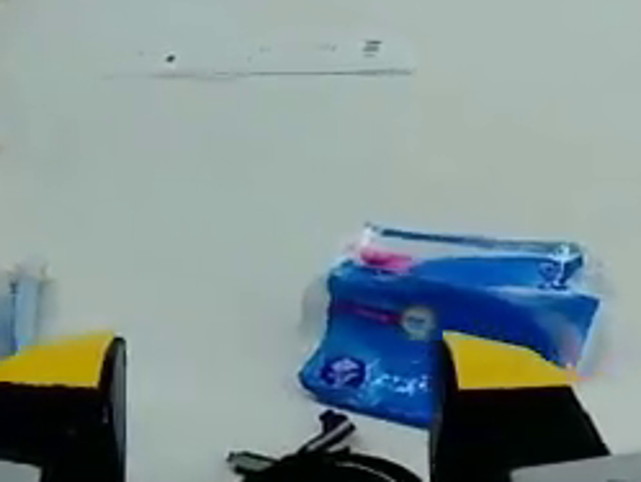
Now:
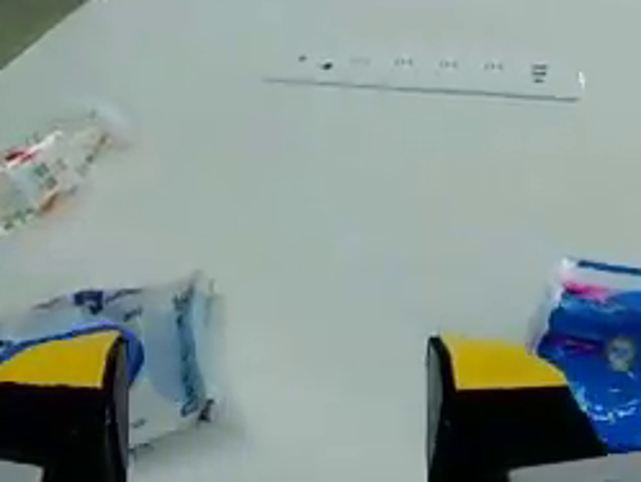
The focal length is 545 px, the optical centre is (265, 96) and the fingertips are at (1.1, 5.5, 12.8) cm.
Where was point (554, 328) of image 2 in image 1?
[339, 299]
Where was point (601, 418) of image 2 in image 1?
[402, 390]
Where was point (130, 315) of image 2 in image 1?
out of view
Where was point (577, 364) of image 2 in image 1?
[374, 336]
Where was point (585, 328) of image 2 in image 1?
[376, 298]
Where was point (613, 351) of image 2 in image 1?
[410, 321]
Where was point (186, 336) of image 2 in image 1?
[15, 316]
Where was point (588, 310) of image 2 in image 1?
[370, 279]
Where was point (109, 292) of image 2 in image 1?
out of view
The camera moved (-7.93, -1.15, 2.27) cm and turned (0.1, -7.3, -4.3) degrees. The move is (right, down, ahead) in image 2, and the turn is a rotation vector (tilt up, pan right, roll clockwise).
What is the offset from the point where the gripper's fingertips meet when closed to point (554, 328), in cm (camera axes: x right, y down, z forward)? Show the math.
In image 1: (339, 299)
Lens distortion: too large to triangulate
Estimated depth ≈ 21.5 cm
Right of the camera ≈ 13.7 cm
Down from the camera ≈ 11.0 cm
Offset = (right, down, depth) - fingertips = (13.7, 11.0, 21.5) - (1.1, 5.5, 12.8) = (12.6, 5.5, 8.7) cm
Between the fingers? no
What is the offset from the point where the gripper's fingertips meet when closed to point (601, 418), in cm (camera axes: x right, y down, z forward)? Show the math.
In image 1: (402, 390)
Lens distortion: too large to triangulate
Estimated depth ≈ 18.7 cm
Right of the camera ≈ 15.9 cm
Down from the camera ≈ 15.3 cm
Offset = (right, down, depth) - fingertips = (15.9, 15.3, 18.7) - (1.1, 5.5, 12.8) = (14.8, 9.8, 5.9) cm
Between the fingers? no
